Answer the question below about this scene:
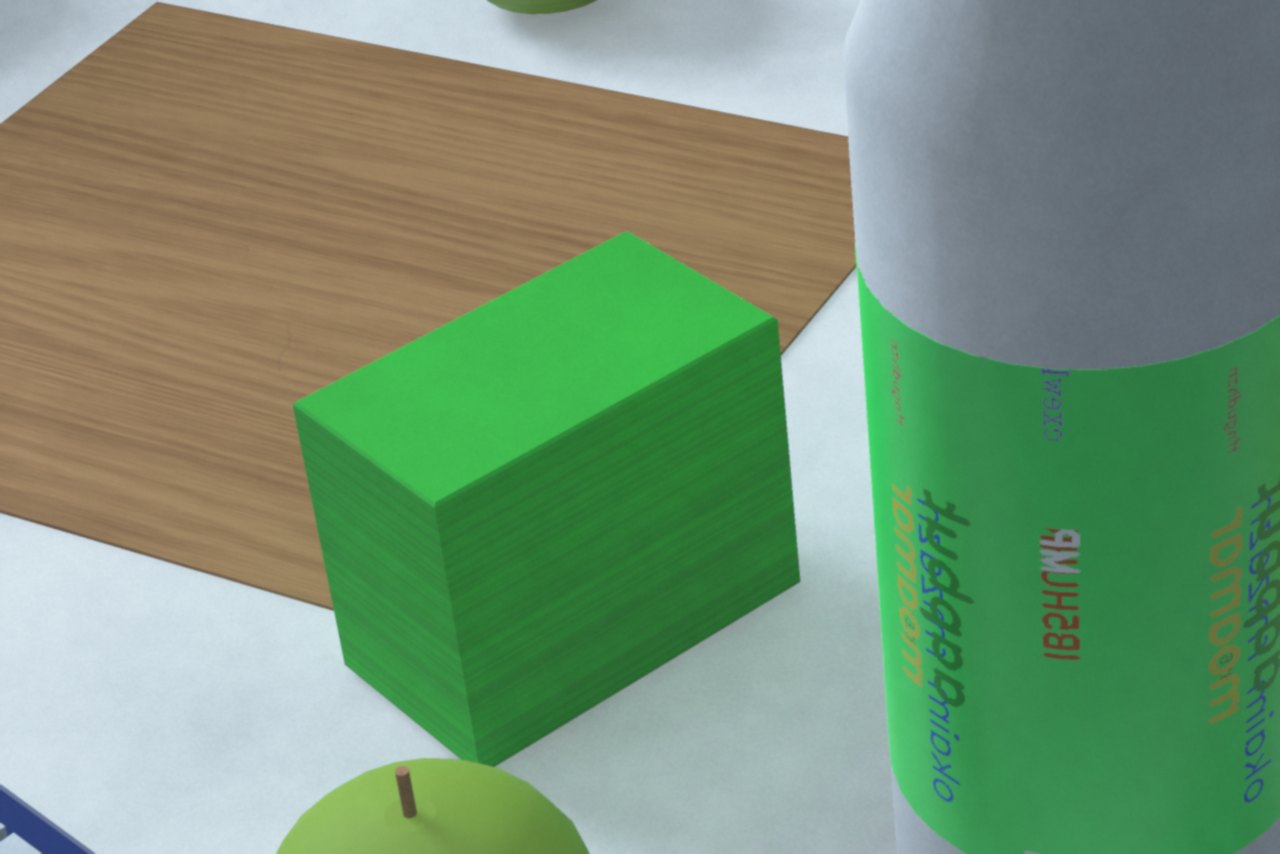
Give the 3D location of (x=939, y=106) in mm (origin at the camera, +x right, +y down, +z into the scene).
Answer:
(45, -48, 464)

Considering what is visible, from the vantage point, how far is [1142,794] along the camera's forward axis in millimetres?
529

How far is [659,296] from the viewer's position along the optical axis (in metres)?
0.647

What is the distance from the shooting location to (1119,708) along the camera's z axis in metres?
0.518

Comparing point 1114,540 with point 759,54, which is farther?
point 759,54

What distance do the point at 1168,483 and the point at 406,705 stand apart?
0.215 meters

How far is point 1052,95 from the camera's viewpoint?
0.455 meters

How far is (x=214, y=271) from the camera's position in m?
0.805

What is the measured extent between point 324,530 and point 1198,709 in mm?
204

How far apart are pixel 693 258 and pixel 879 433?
27.5 cm

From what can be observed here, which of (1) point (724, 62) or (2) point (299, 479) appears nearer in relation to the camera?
(2) point (299, 479)

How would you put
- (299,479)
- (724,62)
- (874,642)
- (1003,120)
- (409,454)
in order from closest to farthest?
(1003,120) → (409,454) → (874,642) → (299,479) → (724,62)

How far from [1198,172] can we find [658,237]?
34.8 cm

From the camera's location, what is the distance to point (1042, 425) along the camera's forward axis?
48.6 centimetres

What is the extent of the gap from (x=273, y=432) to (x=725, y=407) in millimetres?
149

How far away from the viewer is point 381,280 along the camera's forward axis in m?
0.794

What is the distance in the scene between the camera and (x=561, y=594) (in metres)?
0.630

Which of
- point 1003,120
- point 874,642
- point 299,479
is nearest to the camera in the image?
point 1003,120

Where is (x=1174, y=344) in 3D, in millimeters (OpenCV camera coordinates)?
(82, -13, 476)

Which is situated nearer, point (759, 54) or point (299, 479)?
point (299, 479)

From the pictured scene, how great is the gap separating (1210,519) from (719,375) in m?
0.157

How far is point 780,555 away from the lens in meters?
0.670

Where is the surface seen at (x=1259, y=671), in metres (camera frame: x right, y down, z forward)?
(0.104, 0.041, 0.525)
